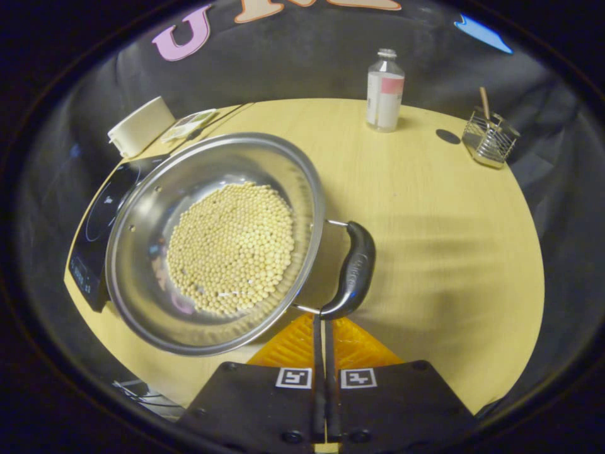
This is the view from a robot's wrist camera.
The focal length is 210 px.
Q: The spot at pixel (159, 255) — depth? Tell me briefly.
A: The spot at pixel (159, 255) sits 23.3 centimetres from the camera.
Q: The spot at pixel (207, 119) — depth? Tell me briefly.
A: The spot at pixel (207, 119) sits 44.5 centimetres from the camera.
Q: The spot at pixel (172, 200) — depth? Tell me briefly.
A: The spot at pixel (172, 200) sits 25.9 centimetres from the camera.
